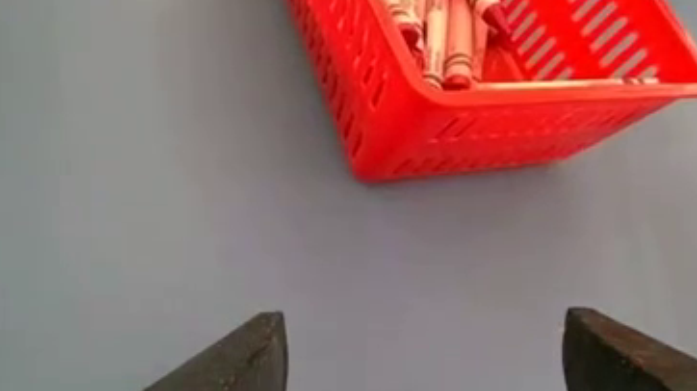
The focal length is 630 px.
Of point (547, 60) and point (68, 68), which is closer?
point (68, 68)

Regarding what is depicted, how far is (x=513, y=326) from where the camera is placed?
0.187 m

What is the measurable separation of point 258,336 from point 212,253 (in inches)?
2.96

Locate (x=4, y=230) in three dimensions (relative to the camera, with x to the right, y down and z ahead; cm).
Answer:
(-8.1, 0.8, 15.0)

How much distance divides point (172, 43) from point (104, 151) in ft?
0.151

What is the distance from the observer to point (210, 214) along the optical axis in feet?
0.562

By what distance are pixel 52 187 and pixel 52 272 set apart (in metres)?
0.024

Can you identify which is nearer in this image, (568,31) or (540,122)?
(540,122)

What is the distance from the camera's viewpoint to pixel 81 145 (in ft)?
0.555

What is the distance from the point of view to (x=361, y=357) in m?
0.164

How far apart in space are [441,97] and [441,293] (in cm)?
6.5

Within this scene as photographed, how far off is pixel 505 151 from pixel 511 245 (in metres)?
0.032

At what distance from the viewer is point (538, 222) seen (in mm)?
214

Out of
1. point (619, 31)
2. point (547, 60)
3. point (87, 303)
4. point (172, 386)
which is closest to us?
point (172, 386)

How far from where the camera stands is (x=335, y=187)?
19.1 cm

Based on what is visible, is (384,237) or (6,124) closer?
(6,124)

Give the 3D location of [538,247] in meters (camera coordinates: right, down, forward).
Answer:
(0.064, 0.018, 0.208)

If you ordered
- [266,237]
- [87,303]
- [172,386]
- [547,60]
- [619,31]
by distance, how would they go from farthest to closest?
[547,60], [619,31], [266,237], [87,303], [172,386]

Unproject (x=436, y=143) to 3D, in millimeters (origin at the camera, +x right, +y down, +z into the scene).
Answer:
(24, -14, 174)

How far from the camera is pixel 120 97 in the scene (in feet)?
0.596

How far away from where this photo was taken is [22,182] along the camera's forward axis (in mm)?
158

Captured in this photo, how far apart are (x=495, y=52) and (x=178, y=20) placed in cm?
11.9

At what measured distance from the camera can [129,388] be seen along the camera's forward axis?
140mm
